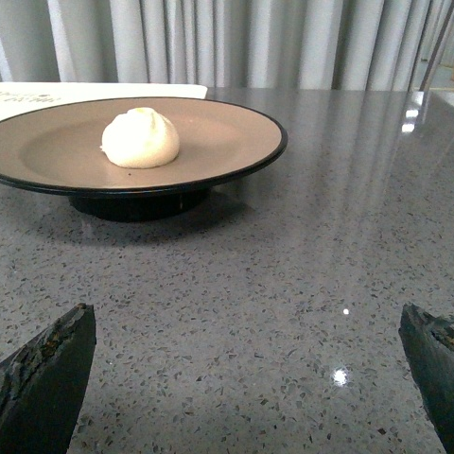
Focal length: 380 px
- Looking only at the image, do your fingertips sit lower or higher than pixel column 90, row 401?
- higher
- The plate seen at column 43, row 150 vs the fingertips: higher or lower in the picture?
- higher
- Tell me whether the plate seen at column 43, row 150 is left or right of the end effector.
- left
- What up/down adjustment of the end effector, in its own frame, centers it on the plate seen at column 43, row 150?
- 0.9 inches down
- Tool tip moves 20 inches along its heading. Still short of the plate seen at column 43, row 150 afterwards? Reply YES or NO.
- NO
